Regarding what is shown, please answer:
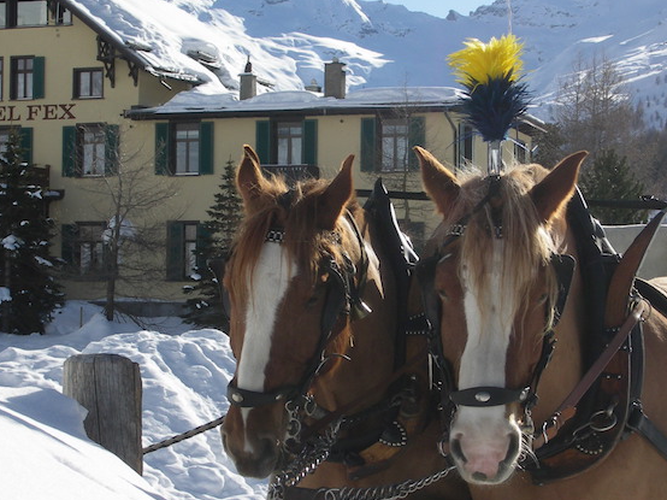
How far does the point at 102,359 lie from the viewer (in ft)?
15.2

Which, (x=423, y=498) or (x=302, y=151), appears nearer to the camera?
(x=423, y=498)

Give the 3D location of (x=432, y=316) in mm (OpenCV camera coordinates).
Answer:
(291, 194, 2659)

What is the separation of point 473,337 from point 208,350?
26.6 feet

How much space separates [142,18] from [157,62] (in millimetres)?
3954

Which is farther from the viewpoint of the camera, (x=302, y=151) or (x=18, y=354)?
(x=302, y=151)

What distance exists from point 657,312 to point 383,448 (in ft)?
3.56

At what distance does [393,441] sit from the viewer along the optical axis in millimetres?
3293

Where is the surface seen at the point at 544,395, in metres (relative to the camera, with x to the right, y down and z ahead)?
(0.63, 0.43, 2.68)

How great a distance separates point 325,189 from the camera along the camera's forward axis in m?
3.15

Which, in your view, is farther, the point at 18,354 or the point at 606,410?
the point at 18,354

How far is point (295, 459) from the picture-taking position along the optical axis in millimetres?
3054

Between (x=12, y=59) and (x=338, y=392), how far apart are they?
28.9m

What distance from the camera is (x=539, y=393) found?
8.74ft

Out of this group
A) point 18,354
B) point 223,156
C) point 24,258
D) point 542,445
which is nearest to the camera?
point 542,445

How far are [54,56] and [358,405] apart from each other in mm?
28104

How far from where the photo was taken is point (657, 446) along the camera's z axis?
2.75 m

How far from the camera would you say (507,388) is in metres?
2.39

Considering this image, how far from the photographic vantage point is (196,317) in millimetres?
23107

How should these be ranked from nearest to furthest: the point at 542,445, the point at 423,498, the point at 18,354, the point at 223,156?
1. the point at 542,445
2. the point at 423,498
3. the point at 18,354
4. the point at 223,156

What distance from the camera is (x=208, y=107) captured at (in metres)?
27.0

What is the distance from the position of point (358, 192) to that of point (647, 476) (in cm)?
159

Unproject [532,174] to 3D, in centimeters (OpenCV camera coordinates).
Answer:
(65, -25, 296)
